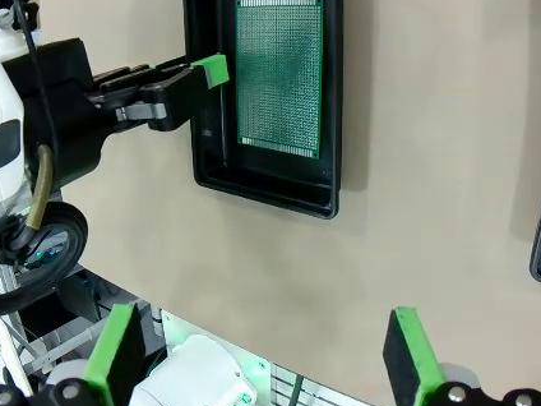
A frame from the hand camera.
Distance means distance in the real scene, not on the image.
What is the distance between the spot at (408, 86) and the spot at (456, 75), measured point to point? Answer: 3.4 cm
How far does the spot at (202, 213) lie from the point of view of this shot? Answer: 44.2 cm
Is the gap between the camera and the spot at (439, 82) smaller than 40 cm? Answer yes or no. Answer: yes
